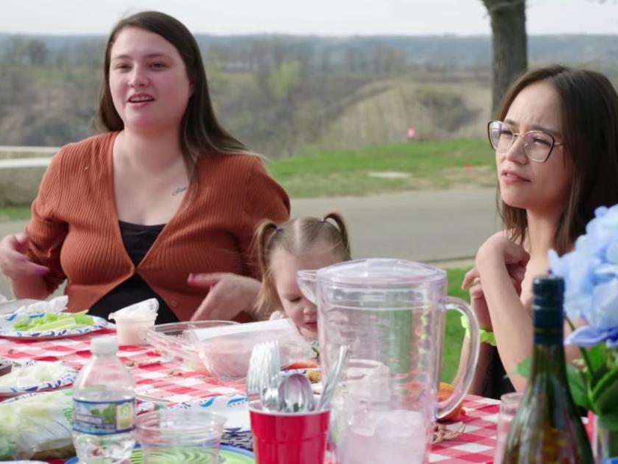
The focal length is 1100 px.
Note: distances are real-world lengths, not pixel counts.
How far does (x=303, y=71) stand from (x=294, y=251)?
18.7 m

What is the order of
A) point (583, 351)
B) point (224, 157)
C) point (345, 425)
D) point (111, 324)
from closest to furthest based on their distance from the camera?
point (583, 351), point (345, 425), point (111, 324), point (224, 157)

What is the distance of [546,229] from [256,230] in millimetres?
1092

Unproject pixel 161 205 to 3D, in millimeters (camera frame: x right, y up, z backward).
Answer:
(-478, 85, -3584)

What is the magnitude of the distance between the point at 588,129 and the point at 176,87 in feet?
5.26

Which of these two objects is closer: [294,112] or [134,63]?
[134,63]

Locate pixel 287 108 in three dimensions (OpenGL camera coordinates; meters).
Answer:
(-0.39, 2.22, -19.91)

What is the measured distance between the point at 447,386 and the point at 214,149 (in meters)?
1.86

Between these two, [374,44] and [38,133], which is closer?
[38,133]

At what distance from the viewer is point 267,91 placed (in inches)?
796

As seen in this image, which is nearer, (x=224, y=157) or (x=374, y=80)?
(x=224, y=157)

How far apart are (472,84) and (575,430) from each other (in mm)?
20738

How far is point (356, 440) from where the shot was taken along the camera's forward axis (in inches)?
61.8

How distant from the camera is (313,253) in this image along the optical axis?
2929 mm

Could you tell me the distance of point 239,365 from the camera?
224 centimetres

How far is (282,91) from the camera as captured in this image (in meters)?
20.4

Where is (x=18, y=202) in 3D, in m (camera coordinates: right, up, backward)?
(-2.89, 0.29, -11.04)

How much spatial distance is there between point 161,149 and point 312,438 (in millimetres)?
2269

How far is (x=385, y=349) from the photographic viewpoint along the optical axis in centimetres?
162

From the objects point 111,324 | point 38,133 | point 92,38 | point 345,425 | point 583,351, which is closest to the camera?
point 583,351

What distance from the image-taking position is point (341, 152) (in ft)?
55.7

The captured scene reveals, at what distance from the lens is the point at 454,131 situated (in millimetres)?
18902

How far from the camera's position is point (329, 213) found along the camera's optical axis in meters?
3.03
